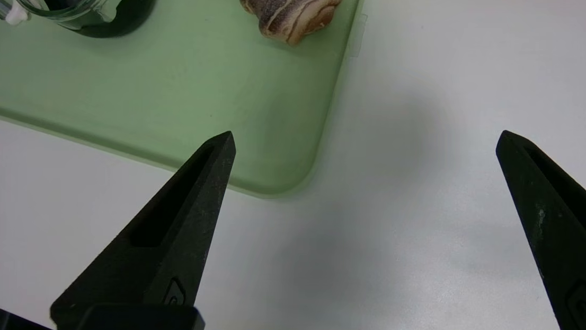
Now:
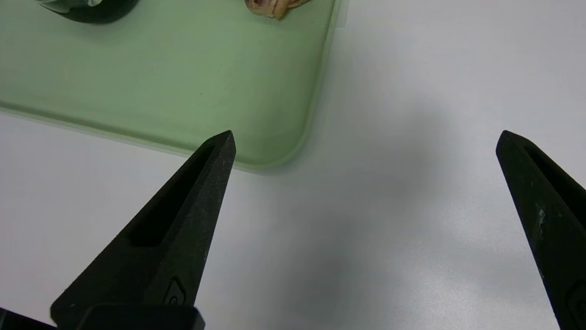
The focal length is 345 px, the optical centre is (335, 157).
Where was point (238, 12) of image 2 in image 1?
[251, 34]
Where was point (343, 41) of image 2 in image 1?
[356, 71]
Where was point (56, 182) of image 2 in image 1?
[66, 196]
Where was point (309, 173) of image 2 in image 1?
[317, 202]
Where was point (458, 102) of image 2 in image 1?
[468, 140]
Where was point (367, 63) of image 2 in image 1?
[380, 95]
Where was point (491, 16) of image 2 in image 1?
[506, 54]
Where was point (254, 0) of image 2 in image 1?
[268, 28]
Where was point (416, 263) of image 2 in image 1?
[418, 296]
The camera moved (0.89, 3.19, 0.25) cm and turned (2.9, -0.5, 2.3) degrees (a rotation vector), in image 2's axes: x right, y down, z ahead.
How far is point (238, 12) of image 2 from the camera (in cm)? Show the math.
In image 1: (251, 34)
Lens distortion: small
Corrected for the turn = (251, 34) rotated by (-2.9, 0.5, -2.3) degrees = (251, 57)
Parallax in y = 57 - 12 = 45 px
Pixels from centre = 57 - 157 = -100 px
Depth = (focal length * move down - pixels from centre * move ahead) / parallax = (345 * 3.19 - (-100) * 0.25) / 45 = (1100.55 - (-25)) / 45 = 1125.55 / 45 = 25.0 cm
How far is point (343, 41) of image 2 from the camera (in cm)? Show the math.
In image 1: (356, 71)
Lens distortion: small
Corrected for the turn = (356, 71) rotated by (-2.9, 0.5, -2.3) degrees = (356, 88)
Parallax in y = 88 - 41 = 47 px
Pixels from centre = 88 - 157 = -69 px
Depth = (focal length * move down - pixels from centre * move ahead) / parallax = (345 * 3.19 - (-69) * 0.25) / 47 = (1100.55 - (-17.25)) / 47 = 1117.8 / 47 = 23.8 cm
